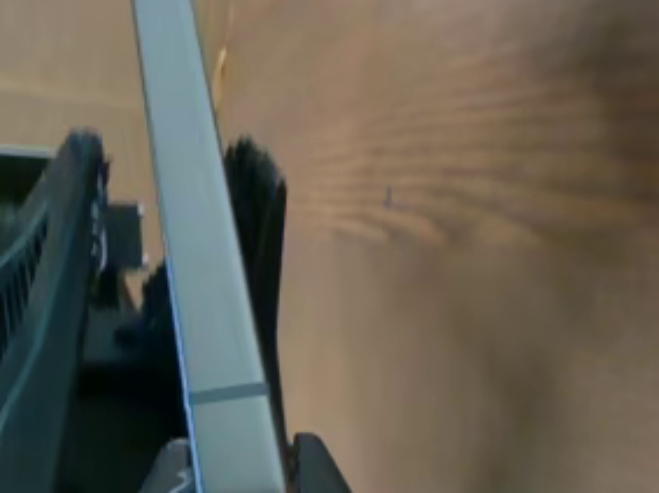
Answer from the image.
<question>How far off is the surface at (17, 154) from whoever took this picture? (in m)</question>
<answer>0.220 metres.</answer>
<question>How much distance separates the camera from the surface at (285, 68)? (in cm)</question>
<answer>65.8 centimetres.</answer>
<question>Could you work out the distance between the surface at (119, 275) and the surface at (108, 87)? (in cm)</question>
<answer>66.2 centimetres.</answer>
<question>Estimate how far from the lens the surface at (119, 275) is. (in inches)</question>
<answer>8.6 inches.</answer>
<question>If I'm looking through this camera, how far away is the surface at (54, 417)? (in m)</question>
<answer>0.129 metres.</answer>
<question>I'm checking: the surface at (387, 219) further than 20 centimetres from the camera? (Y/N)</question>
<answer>Y.</answer>
